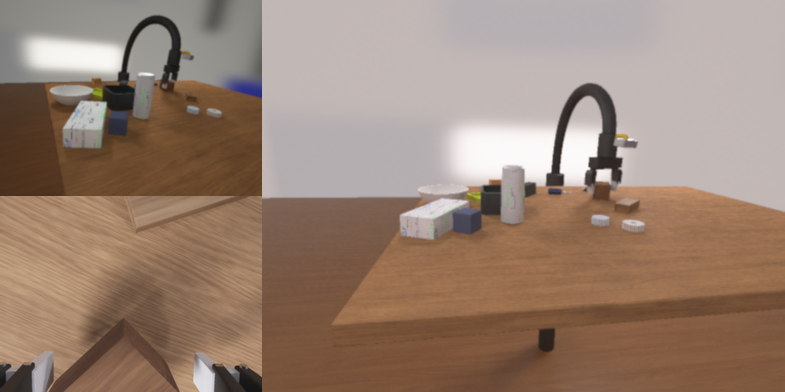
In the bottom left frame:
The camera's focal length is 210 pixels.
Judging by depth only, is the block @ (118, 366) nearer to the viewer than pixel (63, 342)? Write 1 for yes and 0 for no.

1

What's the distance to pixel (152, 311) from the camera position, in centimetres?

Approx. 17.6 centimetres

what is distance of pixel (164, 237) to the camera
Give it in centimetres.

Approx. 17.0 centimetres

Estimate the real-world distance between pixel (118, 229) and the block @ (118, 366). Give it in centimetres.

Approx. 10.4 centimetres

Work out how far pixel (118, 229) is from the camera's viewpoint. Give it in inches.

Approx. 6.6 inches

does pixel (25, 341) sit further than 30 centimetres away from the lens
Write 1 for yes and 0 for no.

0

